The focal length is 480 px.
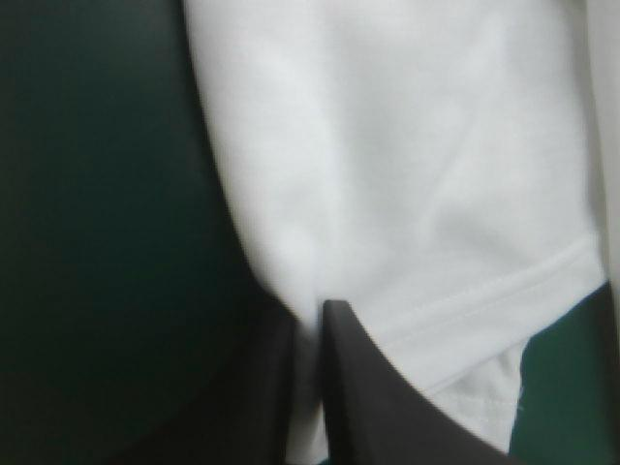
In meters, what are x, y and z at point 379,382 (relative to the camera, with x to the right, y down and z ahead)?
(0.012, 0.029, 0.080)

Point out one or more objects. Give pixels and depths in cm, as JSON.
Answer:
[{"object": "hem", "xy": [465, 299], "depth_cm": 14.3}]

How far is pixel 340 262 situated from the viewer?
0.411 feet

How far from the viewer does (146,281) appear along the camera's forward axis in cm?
11.4

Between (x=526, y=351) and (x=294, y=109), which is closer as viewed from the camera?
(x=294, y=109)

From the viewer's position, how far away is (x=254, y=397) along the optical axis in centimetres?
7.5

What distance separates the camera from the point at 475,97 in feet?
0.439

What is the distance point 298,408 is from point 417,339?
0.043 m

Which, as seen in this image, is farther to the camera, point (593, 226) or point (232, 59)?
point (593, 226)

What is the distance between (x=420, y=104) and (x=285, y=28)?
41mm

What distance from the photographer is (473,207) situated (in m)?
0.137

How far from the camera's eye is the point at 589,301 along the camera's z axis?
0.161 meters

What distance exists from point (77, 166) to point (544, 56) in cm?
12.8

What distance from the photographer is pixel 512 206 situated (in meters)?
0.142

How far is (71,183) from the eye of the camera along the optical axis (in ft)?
0.343

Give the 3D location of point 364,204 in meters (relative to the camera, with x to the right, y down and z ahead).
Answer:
(0.016, -0.001, 0.127)

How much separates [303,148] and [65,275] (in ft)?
0.203
